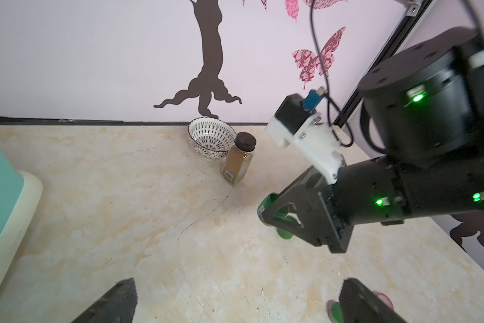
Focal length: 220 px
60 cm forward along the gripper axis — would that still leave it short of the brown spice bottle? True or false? false
